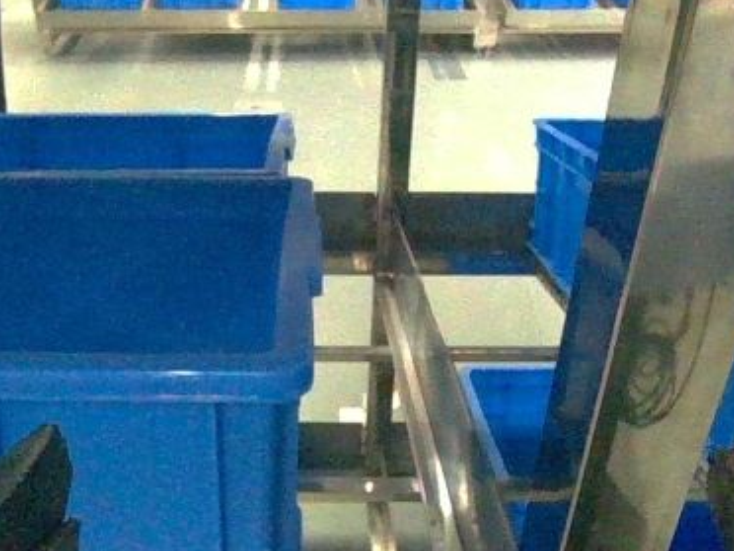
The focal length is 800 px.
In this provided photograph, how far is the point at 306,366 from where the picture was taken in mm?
340

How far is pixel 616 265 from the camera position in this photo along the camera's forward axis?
0.23m

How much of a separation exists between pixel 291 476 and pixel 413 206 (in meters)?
0.68

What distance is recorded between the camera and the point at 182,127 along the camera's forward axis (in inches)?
36.88

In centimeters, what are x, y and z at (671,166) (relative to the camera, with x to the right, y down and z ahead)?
(7.5, -2.7, 20.1)

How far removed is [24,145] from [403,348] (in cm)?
50.0

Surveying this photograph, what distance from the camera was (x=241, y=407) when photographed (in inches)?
13.57

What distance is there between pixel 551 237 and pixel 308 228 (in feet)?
1.67

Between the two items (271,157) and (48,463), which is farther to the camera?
(271,157)

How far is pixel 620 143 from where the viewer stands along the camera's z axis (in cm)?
22.6

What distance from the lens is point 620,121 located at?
22.6 cm

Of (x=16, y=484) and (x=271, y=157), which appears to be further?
(x=271, y=157)

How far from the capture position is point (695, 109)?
0.626 feet

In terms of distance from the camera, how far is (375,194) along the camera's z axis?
1.03m

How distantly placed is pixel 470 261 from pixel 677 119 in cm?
83.1

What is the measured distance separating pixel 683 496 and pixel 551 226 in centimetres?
73.6

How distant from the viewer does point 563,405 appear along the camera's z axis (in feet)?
0.94

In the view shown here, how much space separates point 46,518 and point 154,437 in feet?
0.86

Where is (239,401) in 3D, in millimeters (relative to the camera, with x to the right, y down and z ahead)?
(-52, 52, 328)

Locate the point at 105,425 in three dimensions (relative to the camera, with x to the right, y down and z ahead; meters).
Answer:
(-0.112, 0.065, 0.341)
